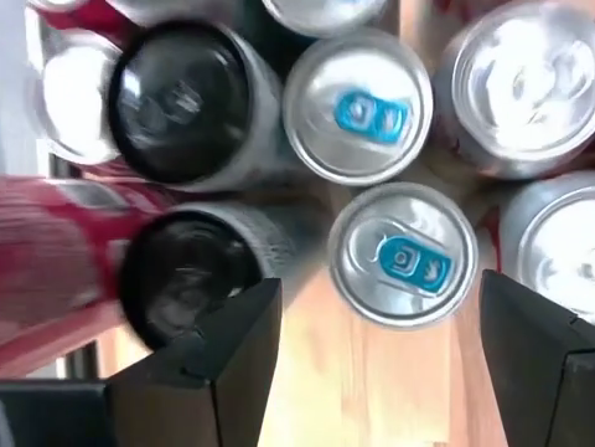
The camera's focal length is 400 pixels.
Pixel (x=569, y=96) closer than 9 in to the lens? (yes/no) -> yes
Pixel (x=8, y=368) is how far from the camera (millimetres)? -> 111 mm
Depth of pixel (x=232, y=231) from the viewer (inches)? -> 5.0 in
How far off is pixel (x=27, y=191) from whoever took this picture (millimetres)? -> 117 mm
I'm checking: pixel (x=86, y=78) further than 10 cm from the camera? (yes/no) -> yes
